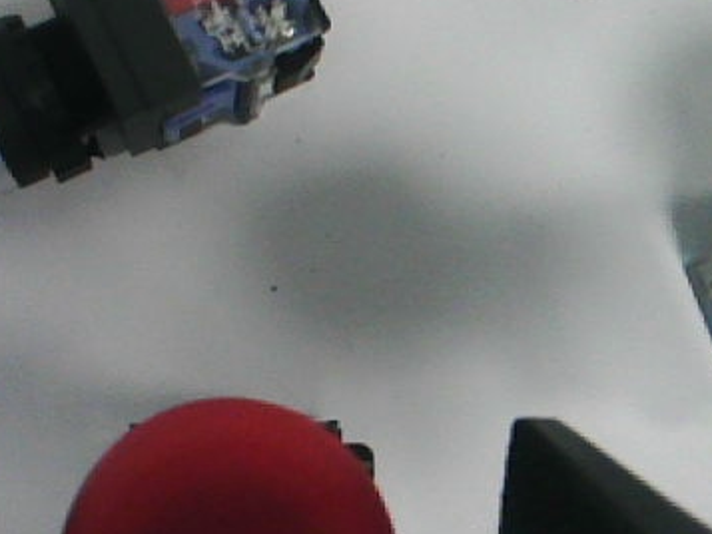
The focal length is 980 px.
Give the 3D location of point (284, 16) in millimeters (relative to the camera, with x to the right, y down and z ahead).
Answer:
(-13, -44, 172)

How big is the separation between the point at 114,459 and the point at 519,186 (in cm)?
11.4

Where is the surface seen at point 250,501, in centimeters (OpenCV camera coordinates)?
(-1.2, 2.7, 11.4)

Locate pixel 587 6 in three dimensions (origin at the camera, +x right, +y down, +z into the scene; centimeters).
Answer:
(4.8, -5.4, 20.9)

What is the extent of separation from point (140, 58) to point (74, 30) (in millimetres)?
13

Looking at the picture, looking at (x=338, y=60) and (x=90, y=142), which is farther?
(x=338, y=60)

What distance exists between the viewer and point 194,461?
0.376ft

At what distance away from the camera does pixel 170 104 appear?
0.556 ft

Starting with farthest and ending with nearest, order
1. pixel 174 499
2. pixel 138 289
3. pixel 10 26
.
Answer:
pixel 138 289
pixel 10 26
pixel 174 499

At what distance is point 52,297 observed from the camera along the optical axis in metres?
0.193

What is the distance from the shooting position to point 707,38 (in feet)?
0.693

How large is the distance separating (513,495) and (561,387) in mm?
91

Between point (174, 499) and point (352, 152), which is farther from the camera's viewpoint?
point (352, 152)

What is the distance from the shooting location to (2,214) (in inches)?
7.62

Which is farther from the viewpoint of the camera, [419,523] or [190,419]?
[419,523]

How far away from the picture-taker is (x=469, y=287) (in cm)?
20.1

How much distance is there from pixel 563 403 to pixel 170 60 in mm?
102

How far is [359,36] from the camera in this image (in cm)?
20.4

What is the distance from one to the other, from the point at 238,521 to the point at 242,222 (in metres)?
0.093

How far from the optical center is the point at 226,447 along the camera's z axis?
0.115 meters

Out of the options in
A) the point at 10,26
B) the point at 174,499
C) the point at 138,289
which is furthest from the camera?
the point at 138,289

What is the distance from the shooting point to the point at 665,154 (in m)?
0.208

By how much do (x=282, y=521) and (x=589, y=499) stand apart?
0.122ft
